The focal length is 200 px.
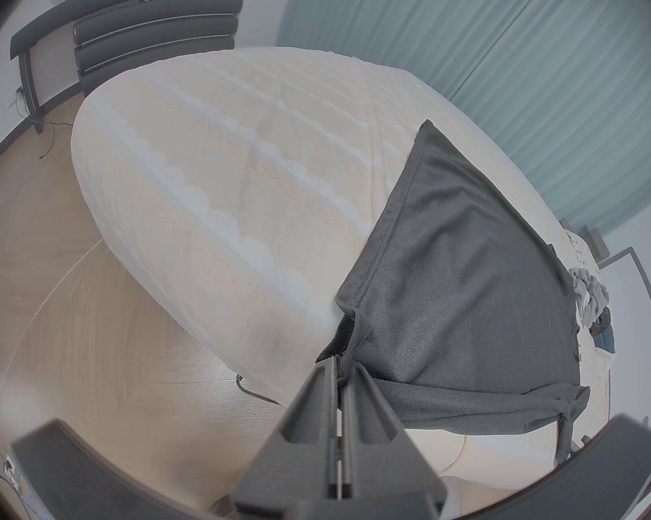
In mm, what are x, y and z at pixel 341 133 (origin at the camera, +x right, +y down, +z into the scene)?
(16, -144, 209)

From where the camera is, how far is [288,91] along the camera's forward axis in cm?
22.6

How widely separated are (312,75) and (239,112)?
227 mm

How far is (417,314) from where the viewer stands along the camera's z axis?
13.7 centimetres

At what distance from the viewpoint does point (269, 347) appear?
110mm

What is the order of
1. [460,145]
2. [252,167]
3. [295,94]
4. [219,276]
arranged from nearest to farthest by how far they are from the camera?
[219,276]
[252,167]
[295,94]
[460,145]

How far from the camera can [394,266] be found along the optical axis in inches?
5.74

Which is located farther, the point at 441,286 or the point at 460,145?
the point at 460,145

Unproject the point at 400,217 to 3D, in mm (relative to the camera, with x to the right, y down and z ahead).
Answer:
(67, -38, 173)

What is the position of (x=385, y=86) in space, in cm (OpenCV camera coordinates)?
(15.0, -45.9, 41.8)

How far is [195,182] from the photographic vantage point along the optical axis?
124 millimetres

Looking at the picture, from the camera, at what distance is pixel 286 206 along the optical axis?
0.457ft

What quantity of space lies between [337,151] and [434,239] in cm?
12.8

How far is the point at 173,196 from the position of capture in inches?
4.60

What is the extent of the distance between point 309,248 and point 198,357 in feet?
1.57

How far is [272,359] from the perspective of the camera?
0.11m

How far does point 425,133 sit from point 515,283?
27.5 centimetres

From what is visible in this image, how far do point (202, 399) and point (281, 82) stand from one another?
2.119 feet

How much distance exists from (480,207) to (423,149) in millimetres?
122

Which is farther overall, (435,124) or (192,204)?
(435,124)

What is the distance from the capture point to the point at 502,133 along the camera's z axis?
96.7 centimetres

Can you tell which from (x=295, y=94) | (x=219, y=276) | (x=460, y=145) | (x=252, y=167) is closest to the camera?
(x=219, y=276)

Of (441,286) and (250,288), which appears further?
(441,286)
